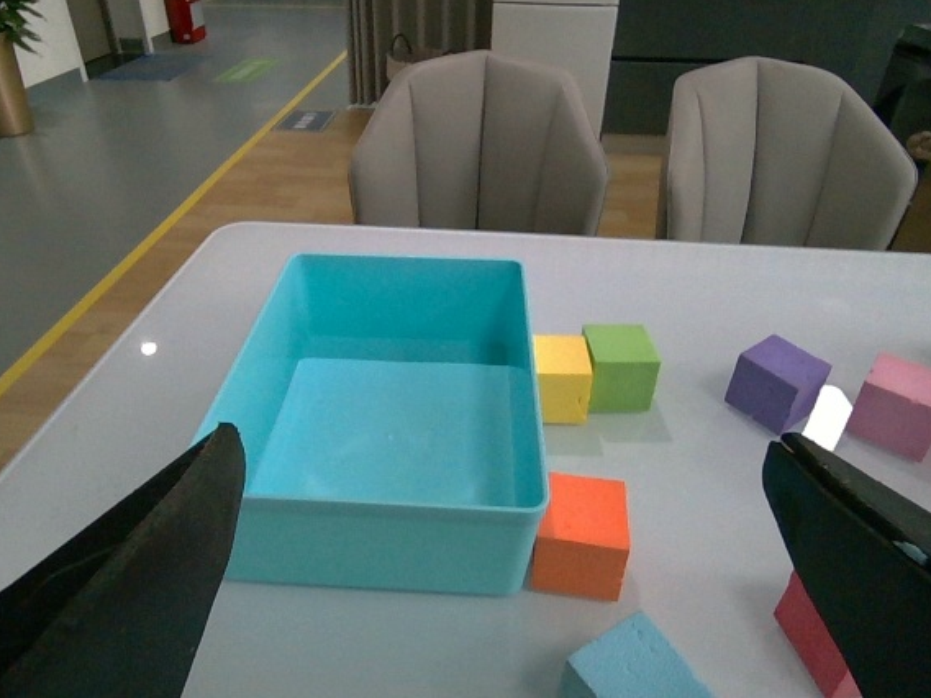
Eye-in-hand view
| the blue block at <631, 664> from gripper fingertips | 32.0 cm. |
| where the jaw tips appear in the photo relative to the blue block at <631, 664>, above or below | Above. |
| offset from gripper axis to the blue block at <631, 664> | Right by 9.6 cm; down by 27.4 cm. |
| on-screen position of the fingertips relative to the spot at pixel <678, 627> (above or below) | Above. |
